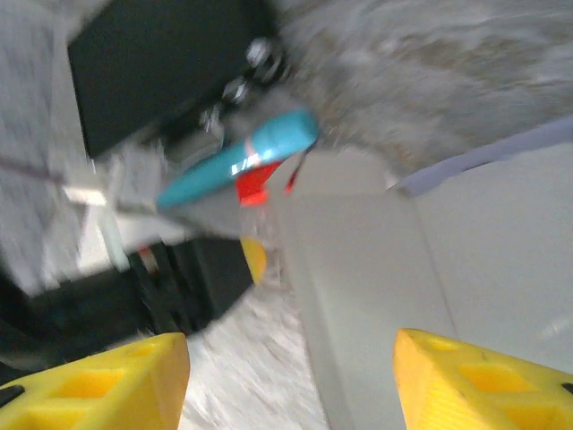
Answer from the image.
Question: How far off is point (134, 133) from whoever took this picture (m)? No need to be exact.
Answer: 0.43 metres

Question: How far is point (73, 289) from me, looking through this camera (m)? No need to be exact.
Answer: 0.20 metres

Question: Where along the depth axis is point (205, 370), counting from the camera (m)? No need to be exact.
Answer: 0.44 metres

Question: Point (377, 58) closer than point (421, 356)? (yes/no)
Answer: no

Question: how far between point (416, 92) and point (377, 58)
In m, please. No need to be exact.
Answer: 0.05 metres

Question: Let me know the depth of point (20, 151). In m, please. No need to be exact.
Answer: 0.63 metres

